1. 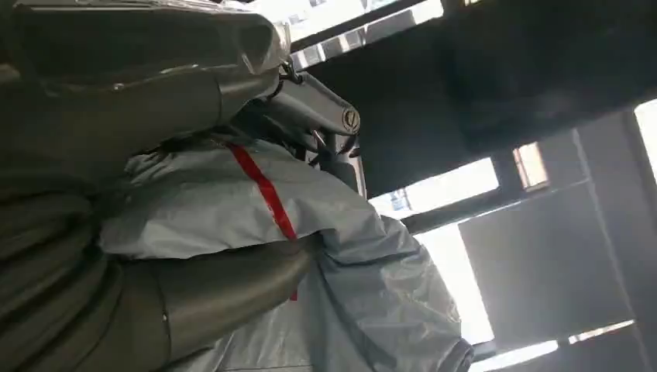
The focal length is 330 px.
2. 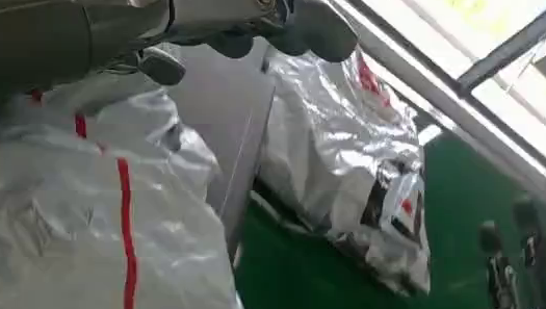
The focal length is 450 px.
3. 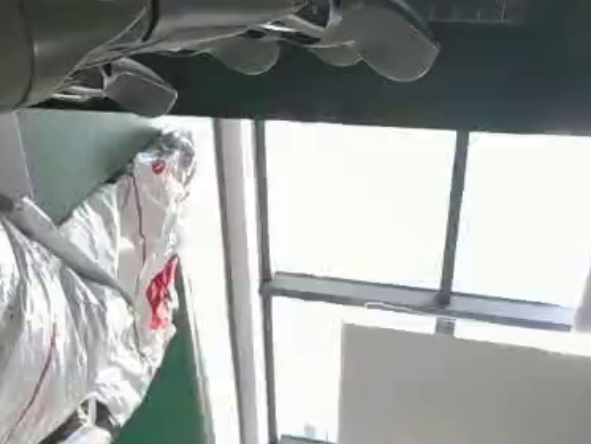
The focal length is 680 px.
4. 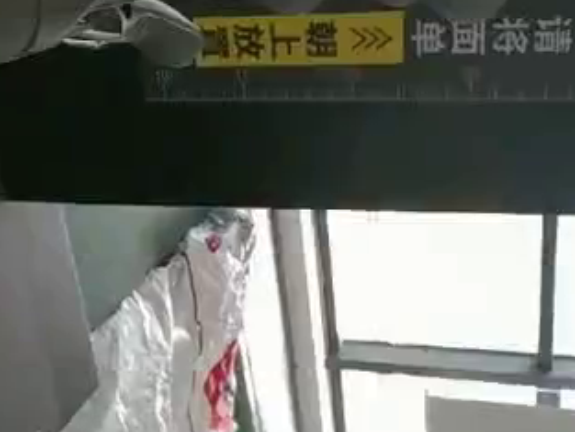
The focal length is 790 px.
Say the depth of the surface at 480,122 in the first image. About 293 millimeters.
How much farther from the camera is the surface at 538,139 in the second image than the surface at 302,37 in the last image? 2921 millimeters.
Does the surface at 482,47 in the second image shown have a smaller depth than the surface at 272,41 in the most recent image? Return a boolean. False
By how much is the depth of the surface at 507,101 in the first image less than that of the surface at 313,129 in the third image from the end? 178 millimeters.
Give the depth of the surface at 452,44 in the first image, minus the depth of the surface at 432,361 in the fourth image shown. -2818 millimeters.
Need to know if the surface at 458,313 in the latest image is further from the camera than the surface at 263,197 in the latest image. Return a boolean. True
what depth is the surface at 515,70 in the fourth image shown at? About 288 millimeters.
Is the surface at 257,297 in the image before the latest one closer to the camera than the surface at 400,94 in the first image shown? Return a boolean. False
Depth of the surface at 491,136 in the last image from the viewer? About 300 millimeters.
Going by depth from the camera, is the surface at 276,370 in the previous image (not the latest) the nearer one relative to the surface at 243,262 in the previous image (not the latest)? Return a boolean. False
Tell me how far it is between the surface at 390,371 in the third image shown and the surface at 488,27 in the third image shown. About 2828 millimeters.
